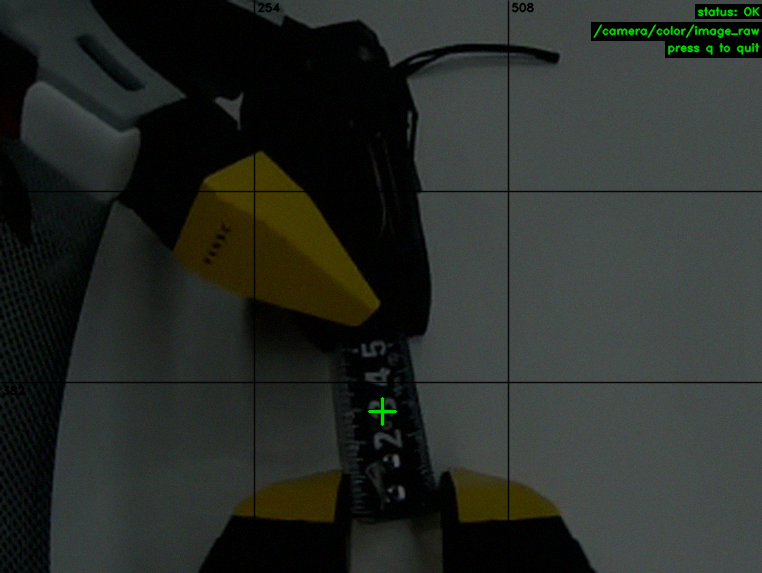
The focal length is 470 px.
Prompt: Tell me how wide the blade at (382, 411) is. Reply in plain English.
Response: The physical width of the blade at (382, 411) comes out to 24 mm.

